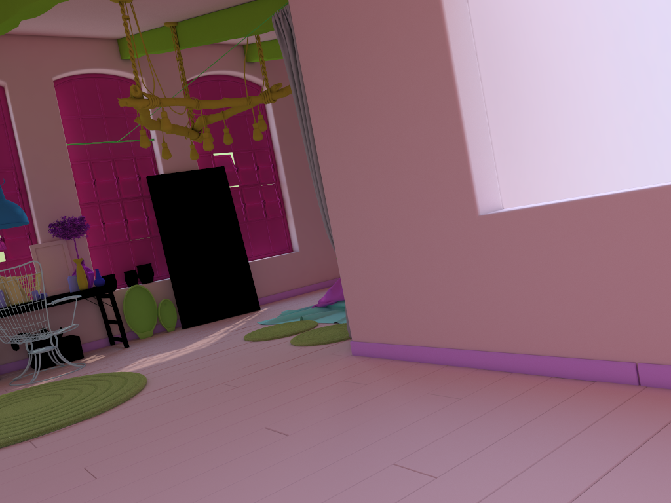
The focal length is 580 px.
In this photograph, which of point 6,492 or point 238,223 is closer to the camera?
point 6,492

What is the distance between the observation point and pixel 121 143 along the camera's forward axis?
27.1 ft

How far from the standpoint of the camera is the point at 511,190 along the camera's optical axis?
3688 mm

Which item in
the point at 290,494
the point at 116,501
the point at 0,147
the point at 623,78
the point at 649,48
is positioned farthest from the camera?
the point at 0,147

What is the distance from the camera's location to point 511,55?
12.4 ft

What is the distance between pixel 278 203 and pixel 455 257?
6.48m

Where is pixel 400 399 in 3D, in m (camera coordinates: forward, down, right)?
(3.24, 0.79, 0.36)

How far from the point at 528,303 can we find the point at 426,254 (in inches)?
30.4

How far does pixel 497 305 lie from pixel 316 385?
1.31 meters

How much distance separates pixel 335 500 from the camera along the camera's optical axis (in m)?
2.21

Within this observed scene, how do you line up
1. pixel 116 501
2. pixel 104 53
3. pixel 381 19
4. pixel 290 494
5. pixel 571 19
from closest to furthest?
pixel 290 494, pixel 116 501, pixel 381 19, pixel 571 19, pixel 104 53

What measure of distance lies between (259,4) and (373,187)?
93.8 inches

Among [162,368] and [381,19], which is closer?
[381,19]

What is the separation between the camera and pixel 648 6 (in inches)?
198

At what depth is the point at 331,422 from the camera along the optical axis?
308 cm

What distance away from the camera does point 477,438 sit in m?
2.53

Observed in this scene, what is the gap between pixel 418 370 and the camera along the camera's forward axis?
376 centimetres

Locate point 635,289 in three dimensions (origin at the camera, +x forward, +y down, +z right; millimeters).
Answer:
(2725, 148, 1406)

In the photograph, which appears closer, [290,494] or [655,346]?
[290,494]

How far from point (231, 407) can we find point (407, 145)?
2017 millimetres

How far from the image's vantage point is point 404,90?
3.63 m

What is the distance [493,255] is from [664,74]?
123 inches

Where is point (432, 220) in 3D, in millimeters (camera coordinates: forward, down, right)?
(3647, -237, 607)
